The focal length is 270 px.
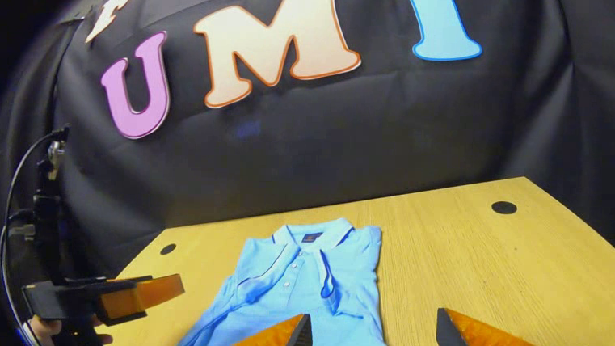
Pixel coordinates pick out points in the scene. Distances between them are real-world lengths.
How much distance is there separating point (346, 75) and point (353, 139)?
6.22 inches

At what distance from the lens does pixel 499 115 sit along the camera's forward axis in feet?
1.57

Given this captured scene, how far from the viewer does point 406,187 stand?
1.878 feet

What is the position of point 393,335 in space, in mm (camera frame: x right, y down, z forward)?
(87, 206, 224)

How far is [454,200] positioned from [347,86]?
353mm

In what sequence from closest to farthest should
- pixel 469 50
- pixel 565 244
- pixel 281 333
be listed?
pixel 281 333
pixel 565 244
pixel 469 50

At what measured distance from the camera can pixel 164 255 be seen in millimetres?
567

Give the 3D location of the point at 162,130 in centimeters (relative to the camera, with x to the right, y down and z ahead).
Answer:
(-38.0, -13.4, 58.5)

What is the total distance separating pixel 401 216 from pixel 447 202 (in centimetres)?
10.8

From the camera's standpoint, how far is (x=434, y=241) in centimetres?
36.9

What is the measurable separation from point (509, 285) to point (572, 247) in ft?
0.51

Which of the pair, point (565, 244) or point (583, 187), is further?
point (583, 187)

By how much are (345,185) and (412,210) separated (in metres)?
0.17

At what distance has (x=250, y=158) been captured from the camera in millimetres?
591

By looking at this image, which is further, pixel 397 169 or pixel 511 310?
pixel 397 169

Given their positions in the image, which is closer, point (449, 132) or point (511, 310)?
point (511, 310)

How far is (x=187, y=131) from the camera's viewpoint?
583 mm

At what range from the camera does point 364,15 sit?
46.5cm

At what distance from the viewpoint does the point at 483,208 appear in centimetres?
40.9

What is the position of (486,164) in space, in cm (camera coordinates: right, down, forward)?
(43.4, -3.8, 52.8)

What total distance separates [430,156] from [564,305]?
1.472ft

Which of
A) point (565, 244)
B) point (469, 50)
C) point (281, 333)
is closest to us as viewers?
point (281, 333)

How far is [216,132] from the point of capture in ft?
1.88
